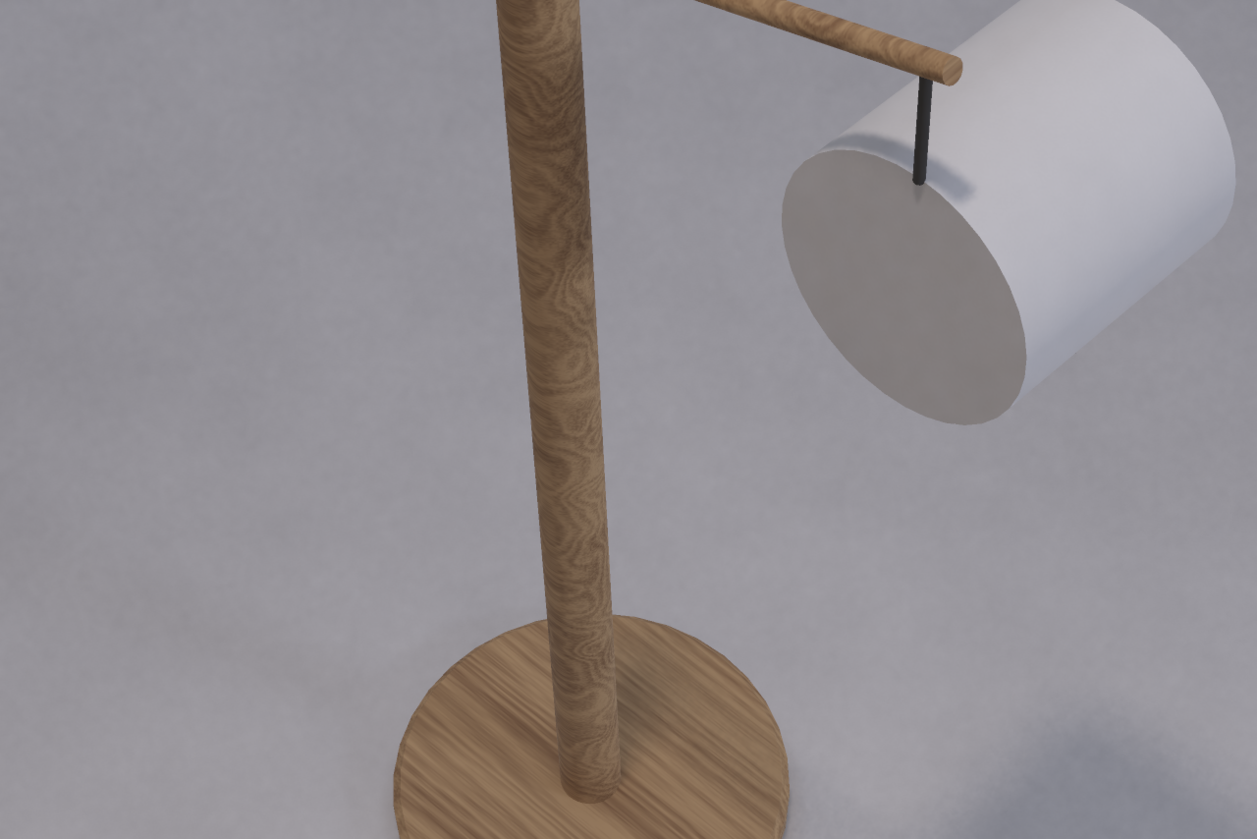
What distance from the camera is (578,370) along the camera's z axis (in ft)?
3.56

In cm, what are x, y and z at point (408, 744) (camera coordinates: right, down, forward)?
(-8.6, 12.7, 133.0)

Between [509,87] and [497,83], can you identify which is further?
[497,83]

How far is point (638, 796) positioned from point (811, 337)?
0.24 meters

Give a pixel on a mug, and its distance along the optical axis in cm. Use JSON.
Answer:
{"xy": [1010, 206], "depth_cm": 87.9}

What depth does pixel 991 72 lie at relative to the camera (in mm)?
906

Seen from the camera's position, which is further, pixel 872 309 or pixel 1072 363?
pixel 1072 363

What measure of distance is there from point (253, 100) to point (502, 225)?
0.451 ft

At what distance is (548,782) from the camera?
4.325 ft

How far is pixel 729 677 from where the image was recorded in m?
1.34

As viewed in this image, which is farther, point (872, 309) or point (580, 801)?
point (580, 801)

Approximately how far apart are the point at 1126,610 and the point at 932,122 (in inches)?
20.48

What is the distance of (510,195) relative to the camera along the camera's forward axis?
4.950 feet

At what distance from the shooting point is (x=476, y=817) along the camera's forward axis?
4.297 feet

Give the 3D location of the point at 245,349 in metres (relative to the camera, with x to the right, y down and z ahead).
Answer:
(-0.165, -0.030, 1.463)

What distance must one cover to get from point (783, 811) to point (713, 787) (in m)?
0.03

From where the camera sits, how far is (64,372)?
4.782ft

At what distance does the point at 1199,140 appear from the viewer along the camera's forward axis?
36.01 inches
